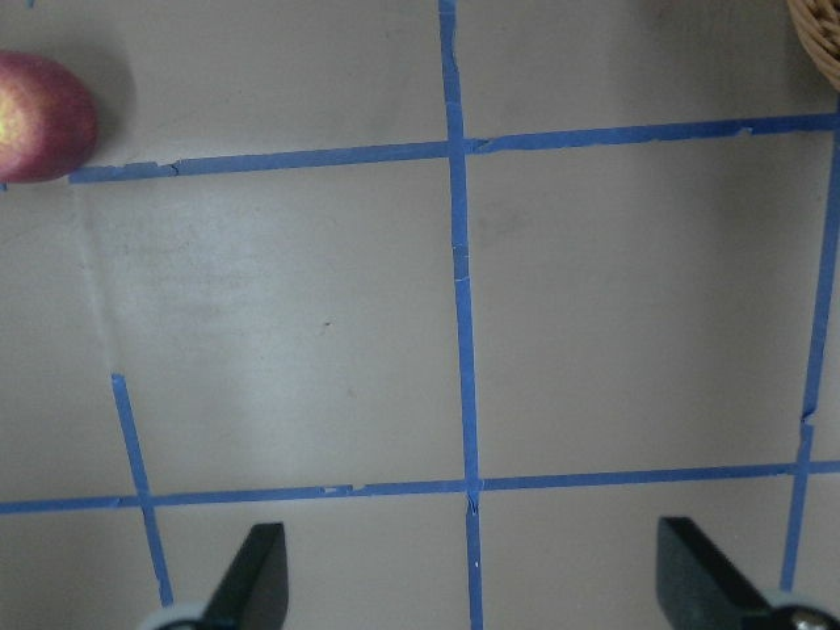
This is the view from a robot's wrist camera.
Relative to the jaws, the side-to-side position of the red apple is 215mm left.
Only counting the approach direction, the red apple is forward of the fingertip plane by 185mm.
